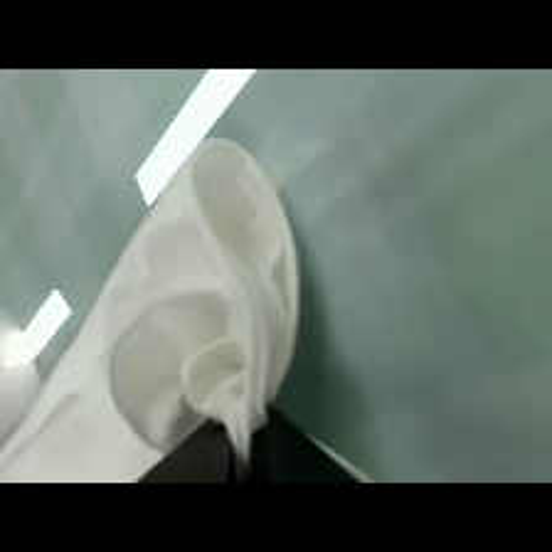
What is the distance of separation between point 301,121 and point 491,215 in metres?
0.058

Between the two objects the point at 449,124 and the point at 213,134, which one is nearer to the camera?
the point at 449,124

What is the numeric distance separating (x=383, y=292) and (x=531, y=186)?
4.2 cm

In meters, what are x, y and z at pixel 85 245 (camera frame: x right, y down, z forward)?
(-0.072, -0.029, 0.264)

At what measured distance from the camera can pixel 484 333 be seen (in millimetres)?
121

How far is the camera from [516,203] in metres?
0.112

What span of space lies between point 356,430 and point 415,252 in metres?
0.055

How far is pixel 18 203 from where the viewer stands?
1.036 feet

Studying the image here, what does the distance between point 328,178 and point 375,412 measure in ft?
0.208

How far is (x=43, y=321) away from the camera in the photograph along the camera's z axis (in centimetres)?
32.1

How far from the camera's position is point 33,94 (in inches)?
10.67

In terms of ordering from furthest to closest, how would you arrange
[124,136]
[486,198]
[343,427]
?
[124,136] → [343,427] → [486,198]

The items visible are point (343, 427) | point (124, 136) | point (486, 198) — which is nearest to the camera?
point (486, 198)

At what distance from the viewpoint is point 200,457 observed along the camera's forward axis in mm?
144

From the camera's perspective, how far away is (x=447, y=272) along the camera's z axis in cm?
12.6

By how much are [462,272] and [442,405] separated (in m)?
0.033

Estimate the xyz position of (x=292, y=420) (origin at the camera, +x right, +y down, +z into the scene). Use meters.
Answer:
(0.017, 0.035, 0.177)

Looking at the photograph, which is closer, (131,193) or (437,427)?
(437,427)

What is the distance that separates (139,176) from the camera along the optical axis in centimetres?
21.7

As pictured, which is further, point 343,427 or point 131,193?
point 131,193

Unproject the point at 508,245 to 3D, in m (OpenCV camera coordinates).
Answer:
(0.054, -0.013, 0.114)

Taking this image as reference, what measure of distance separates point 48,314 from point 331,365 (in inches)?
7.95

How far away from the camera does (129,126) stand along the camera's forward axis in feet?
0.708
